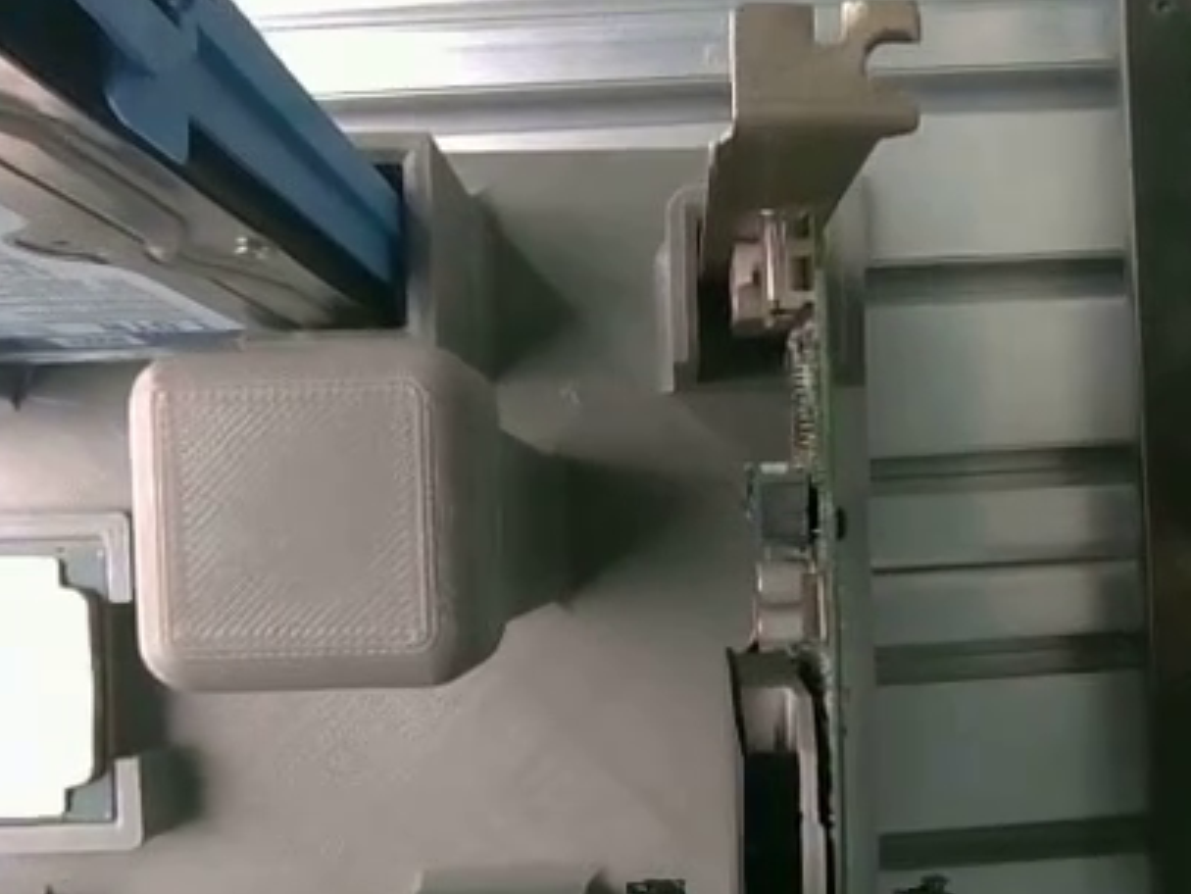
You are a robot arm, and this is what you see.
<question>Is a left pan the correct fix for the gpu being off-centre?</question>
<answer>no</answer>
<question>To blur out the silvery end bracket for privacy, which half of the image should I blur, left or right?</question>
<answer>right</answer>
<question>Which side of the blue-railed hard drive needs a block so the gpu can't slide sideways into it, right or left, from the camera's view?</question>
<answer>right</answer>
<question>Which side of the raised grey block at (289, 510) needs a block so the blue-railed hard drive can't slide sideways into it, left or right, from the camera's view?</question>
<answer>left</answer>
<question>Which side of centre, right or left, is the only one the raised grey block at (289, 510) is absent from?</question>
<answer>right</answer>
